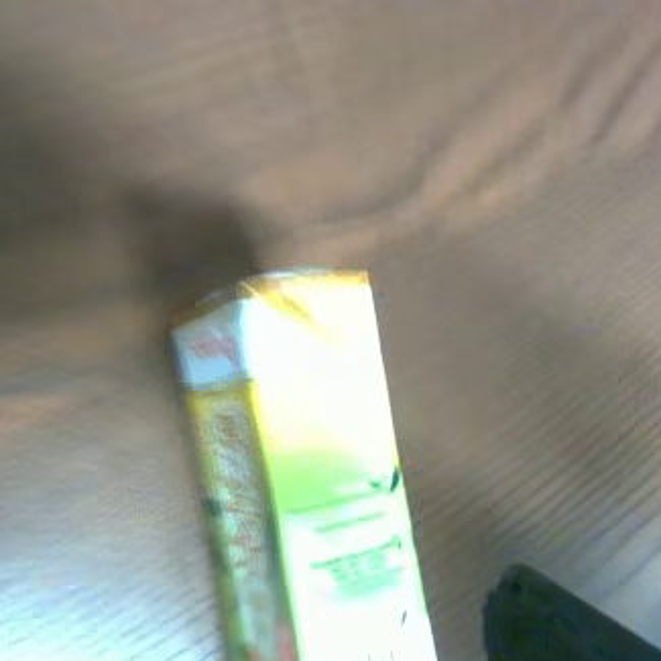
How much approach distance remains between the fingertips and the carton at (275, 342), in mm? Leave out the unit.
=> 73
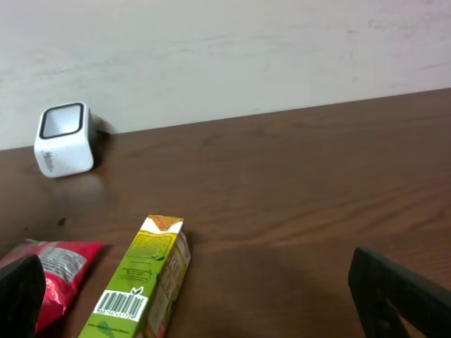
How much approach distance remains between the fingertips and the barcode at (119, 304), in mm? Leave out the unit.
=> 85
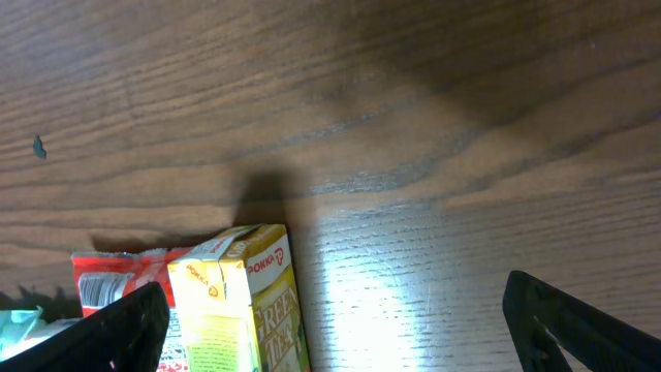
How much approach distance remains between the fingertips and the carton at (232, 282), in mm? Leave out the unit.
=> 40
